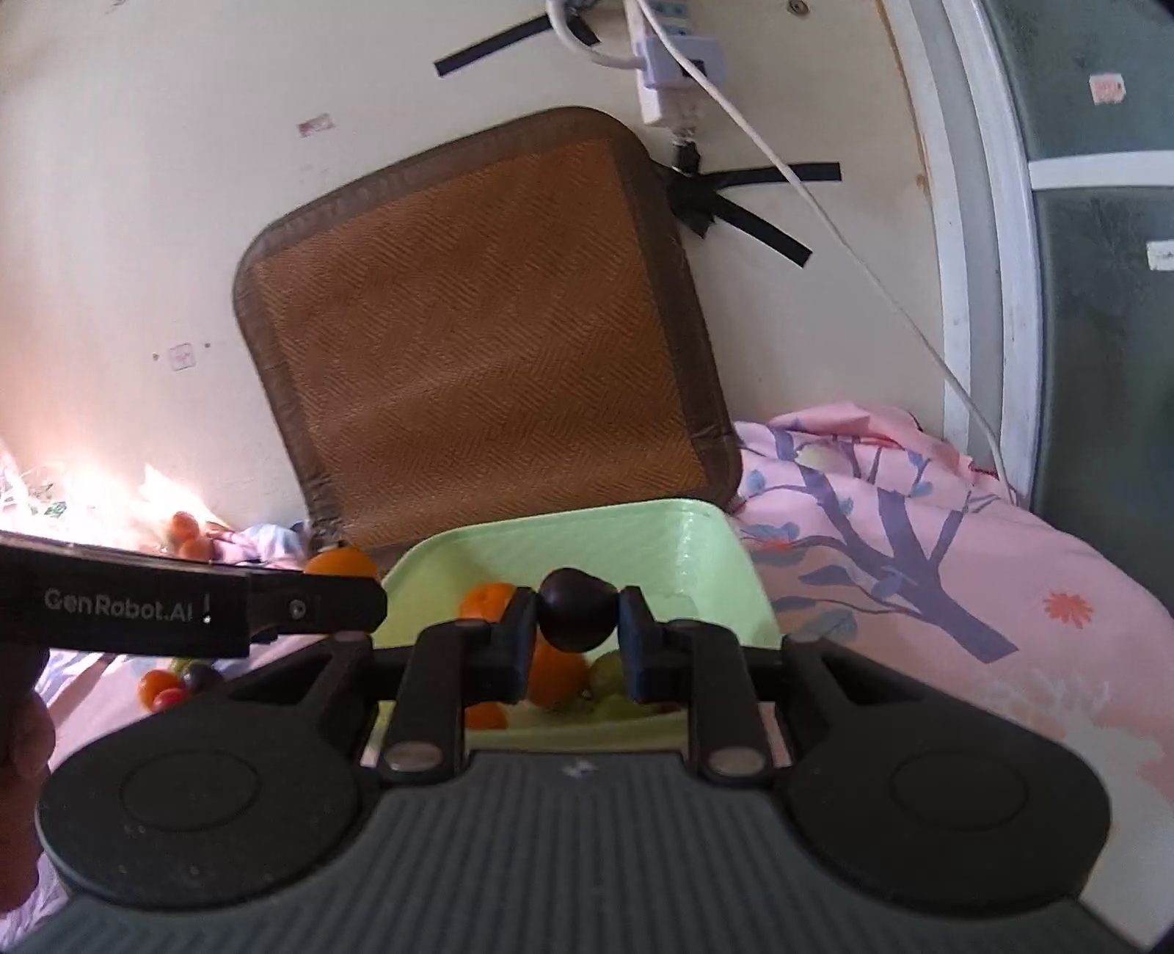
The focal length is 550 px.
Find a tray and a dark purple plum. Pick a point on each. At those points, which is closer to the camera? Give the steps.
Tray: at (683, 536), depth ~ 29.0 cm
Dark purple plum: at (577, 609), depth ~ 13.0 cm
Depths: 13.0 < 29.0
Closer to the camera: dark purple plum
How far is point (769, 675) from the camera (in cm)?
8.5
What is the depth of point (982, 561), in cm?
25.0
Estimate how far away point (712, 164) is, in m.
0.398
